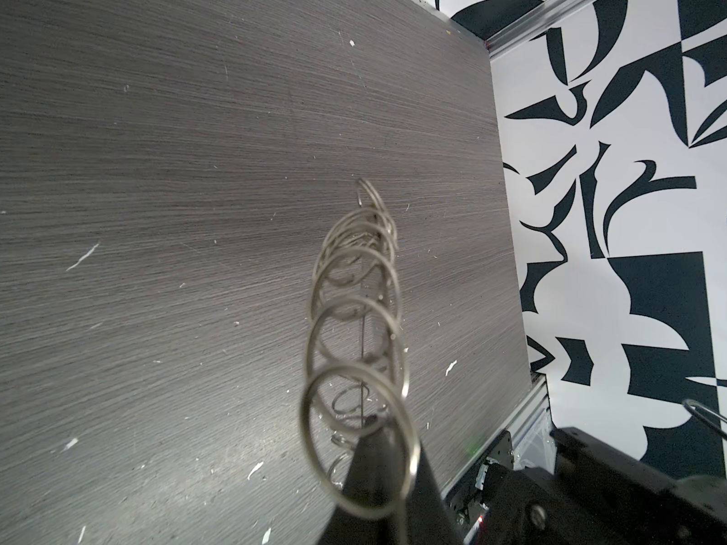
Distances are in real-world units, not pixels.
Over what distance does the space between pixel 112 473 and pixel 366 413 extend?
8.77 inches

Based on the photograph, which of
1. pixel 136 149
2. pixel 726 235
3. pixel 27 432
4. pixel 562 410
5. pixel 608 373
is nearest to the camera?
pixel 27 432

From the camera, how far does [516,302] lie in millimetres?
646

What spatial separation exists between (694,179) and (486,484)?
0.590 meters

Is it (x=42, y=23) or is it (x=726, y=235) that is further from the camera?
(x=726, y=235)

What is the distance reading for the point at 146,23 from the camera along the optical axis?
0.254 metres

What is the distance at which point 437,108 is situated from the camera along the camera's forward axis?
0.499m

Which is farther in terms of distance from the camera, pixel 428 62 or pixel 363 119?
pixel 428 62

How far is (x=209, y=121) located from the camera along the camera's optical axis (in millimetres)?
281

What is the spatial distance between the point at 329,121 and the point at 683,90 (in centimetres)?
59.5

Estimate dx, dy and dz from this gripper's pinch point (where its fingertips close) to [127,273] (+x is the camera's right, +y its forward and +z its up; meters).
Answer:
(-0.182, 0.148, 0.047)

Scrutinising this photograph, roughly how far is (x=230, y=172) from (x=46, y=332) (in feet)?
0.544

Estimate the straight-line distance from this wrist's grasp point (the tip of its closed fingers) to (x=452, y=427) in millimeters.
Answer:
448

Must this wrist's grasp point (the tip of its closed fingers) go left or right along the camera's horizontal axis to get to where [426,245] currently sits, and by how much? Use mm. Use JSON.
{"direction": "right", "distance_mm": 93}

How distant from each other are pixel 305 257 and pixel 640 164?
0.622 m

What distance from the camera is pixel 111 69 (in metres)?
0.240

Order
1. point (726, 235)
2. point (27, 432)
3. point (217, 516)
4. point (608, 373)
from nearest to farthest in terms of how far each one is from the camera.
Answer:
point (27, 432)
point (217, 516)
point (726, 235)
point (608, 373)

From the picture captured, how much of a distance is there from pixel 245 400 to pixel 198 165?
201 millimetres

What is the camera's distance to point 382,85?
0.420 metres

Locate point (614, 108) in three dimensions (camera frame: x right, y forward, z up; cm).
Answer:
(47.7, 52.8, 29.1)

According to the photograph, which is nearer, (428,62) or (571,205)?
(428,62)

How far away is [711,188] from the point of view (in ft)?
1.478

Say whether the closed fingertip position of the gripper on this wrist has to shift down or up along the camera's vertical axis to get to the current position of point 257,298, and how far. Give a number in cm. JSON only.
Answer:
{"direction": "up", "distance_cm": 2.4}

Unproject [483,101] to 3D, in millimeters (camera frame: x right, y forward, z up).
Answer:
(252, 604, 334)

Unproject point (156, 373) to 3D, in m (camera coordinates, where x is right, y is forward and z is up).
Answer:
(-0.158, 0.253, -0.072)

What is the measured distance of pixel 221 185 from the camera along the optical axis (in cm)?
28.6

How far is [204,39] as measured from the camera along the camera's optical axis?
11.04 inches
